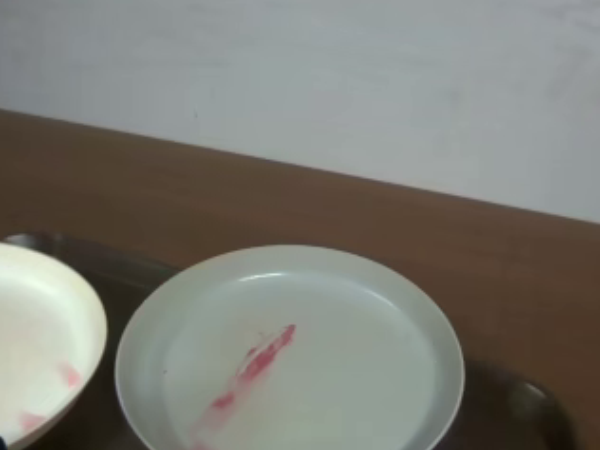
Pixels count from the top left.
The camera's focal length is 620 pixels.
Input: I want to know how far the surface at 504,25 is from the camera. Measure in cm. Digits only.
Output: 53.5
Input: which one is more distant the surface at 198,179 or the surface at 92,342
Output: surface at 198,179
Input: Need depth of the surface at 485,204 from the camera. Measure in cm. Digits only.
Output: 59.9
Input: What is the depth value of the surface at 367,175 (cm)? Digits only.
Output: 63.4
Input: Is the surface at 371,84 nearer than 24 cm to the camera or not? Return a boolean.
Output: false
Input: Compute the depth of the surface at 532,111 in camera coordinates. Measure in cm. Digits only.
Output: 55.7
